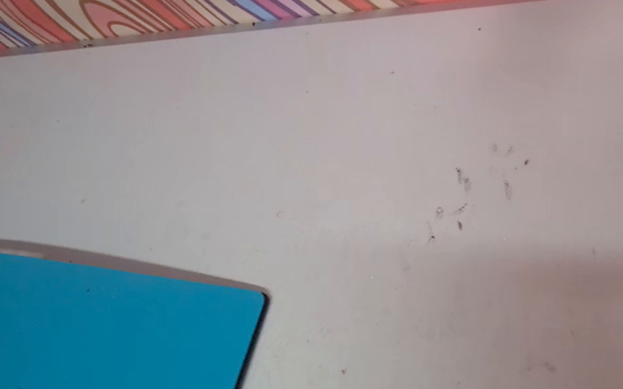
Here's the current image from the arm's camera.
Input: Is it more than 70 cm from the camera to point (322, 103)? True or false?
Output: False.
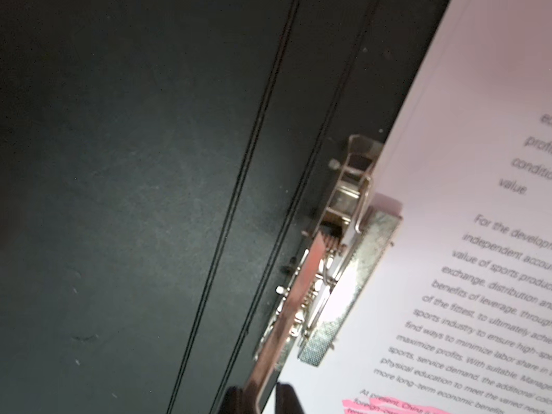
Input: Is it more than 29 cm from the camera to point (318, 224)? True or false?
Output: False.
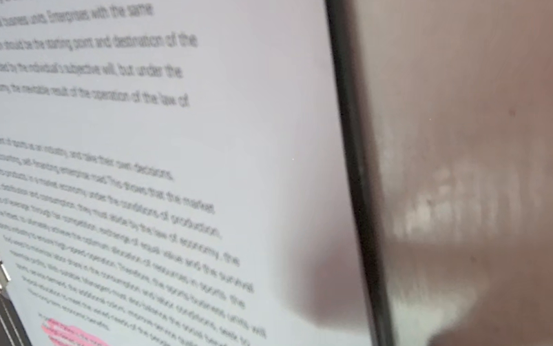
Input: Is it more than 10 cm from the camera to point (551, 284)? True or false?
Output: False.
